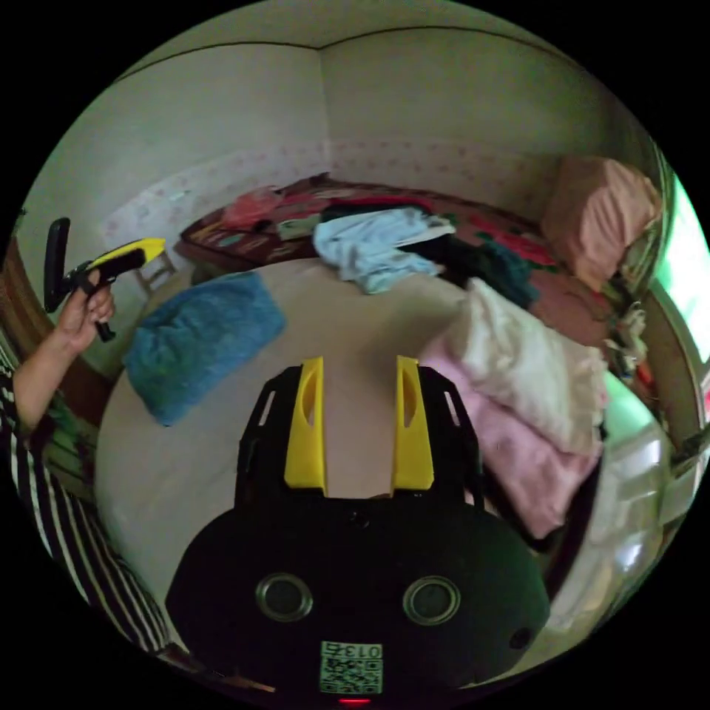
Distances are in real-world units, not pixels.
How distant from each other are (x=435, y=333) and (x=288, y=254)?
27.53 inches

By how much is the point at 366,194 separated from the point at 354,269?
1.724 metres

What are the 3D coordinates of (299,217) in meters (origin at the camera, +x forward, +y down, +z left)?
(1.142, -0.954, 0.375)

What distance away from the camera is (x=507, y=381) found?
0.203 meters

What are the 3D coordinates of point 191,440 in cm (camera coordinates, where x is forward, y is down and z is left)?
(28.7, 14.2, 29.8)

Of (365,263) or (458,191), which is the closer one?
(365,263)

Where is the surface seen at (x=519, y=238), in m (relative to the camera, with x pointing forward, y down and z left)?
(0.955, -0.809, -1.078)

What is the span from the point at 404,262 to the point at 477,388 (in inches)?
16.35

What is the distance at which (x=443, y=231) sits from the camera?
1.783 feet

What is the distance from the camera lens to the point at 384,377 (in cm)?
33.7

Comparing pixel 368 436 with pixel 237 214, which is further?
pixel 237 214

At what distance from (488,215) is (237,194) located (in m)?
2.347

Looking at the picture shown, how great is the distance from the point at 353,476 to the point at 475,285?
34.4 centimetres

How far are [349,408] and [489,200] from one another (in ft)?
7.874

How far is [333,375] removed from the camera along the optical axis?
1.141 ft

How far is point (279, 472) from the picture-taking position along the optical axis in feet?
0.203

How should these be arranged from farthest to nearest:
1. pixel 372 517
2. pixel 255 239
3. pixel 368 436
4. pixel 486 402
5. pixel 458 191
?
pixel 458 191 > pixel 255 239 > pixel 368 436 > pixel 486 402 > pixel 372 517

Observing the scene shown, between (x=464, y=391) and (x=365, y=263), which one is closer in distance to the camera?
(x=464, y=391)

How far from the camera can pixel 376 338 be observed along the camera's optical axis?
38.7 cm

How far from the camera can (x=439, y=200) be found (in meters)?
1.439

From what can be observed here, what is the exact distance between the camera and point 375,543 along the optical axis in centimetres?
3.9

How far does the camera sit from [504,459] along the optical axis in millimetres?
195

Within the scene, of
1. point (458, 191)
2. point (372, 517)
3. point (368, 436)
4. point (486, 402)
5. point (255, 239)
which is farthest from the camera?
point (458, 191)
